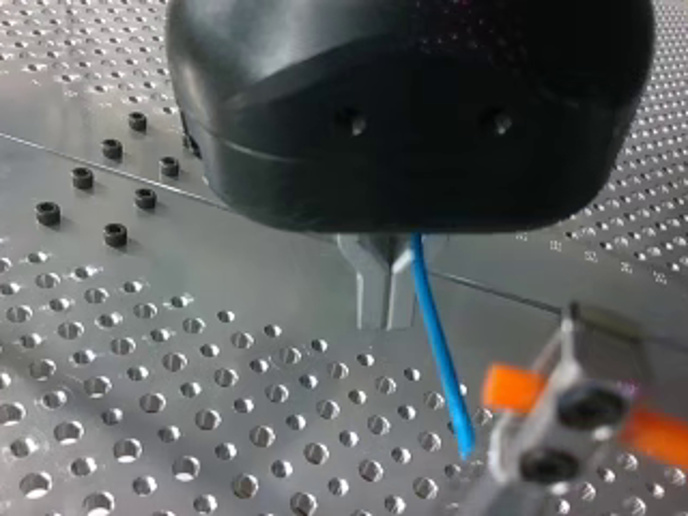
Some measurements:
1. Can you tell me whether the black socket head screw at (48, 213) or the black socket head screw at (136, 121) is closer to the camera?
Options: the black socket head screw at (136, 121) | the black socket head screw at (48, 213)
the black socket head screw at (48, 213)
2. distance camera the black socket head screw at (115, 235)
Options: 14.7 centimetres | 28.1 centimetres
28.1 centimetres
